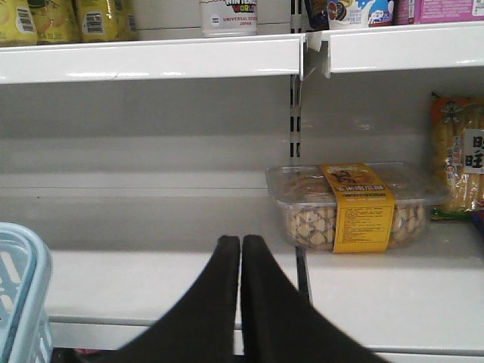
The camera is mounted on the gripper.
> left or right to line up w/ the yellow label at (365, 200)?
Right
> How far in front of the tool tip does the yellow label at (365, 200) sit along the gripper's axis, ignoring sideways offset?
33.1 cm
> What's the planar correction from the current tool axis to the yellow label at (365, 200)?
Right 16.1 cm and down 14.1 cm
